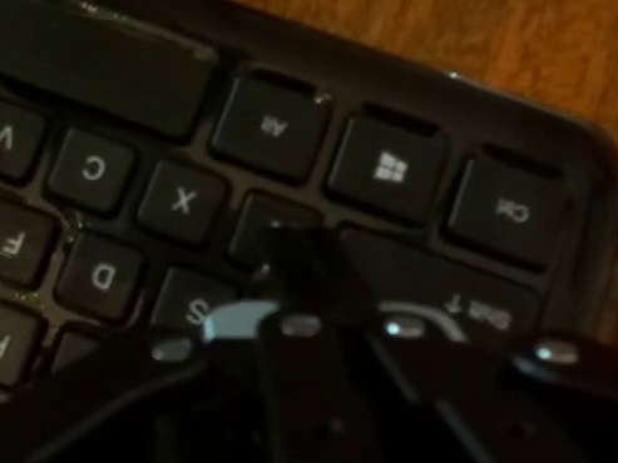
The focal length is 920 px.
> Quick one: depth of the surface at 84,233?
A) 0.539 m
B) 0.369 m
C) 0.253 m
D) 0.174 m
D) 0.174 m
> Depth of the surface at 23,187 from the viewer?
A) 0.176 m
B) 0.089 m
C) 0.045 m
A) 0.176 m
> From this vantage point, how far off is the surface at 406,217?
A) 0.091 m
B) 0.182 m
B) 0.182 m
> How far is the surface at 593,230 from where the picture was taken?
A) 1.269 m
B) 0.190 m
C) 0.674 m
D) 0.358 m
B) 0.190 m
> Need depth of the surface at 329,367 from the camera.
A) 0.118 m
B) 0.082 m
A) 0.118 m
